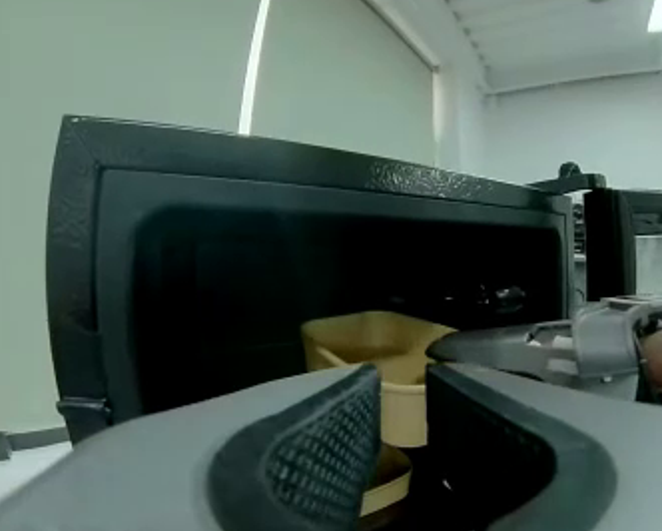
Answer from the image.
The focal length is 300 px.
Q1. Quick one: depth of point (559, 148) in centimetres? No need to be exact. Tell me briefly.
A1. It's about 239 centimeters away.

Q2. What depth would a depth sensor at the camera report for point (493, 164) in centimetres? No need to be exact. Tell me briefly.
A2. Roughly 286 centimeters from the viewpoint.

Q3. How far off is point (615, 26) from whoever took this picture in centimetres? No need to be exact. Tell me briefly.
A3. Somewhere near 137 centimeters.

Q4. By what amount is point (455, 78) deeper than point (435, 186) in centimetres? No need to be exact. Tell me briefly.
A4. By about 201 centimeters.

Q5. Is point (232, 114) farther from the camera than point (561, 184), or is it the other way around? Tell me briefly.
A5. Point (232, 114), by depth.

